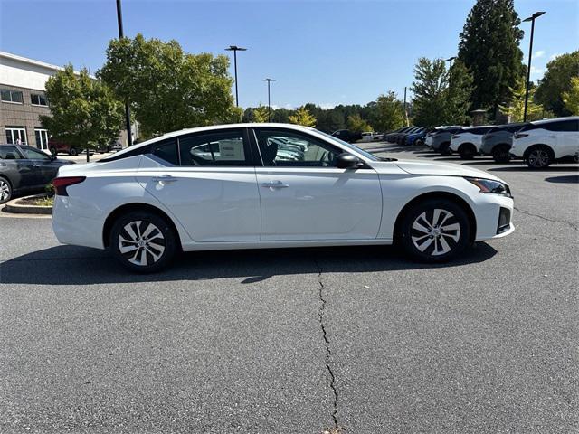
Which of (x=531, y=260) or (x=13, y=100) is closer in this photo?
(x=531, y=260)

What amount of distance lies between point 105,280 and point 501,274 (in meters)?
4.20

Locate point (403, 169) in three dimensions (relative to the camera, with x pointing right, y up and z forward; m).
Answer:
(1.26, 0.53, 4.74)

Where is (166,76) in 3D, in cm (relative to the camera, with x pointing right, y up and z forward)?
(-373, 425, 1284)

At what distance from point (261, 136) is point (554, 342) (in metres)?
3.30

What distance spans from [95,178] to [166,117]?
8.90m

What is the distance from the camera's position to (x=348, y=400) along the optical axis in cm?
251

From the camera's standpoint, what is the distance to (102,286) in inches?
174

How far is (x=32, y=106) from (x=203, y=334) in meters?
50.0

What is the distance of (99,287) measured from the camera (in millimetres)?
4406

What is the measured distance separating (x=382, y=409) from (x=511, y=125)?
716 inches

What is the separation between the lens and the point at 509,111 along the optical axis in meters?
39.6

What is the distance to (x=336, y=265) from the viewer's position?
4859 millimetres

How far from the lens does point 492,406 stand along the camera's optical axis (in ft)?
7.93

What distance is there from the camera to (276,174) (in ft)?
15.0

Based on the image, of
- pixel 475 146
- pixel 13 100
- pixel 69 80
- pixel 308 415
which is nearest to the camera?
pixel 308 415

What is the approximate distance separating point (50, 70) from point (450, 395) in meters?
55.5

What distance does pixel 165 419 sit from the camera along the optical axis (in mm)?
2389

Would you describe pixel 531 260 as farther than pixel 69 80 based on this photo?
No

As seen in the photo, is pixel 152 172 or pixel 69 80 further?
pixel 69 80

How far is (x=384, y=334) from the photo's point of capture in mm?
3252

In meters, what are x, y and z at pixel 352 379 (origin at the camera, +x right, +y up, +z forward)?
(0.40, -1.03, 2.71)

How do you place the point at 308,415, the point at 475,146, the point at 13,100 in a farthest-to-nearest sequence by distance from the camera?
the point at 13,100
the point at 475,146
the point at 308,415
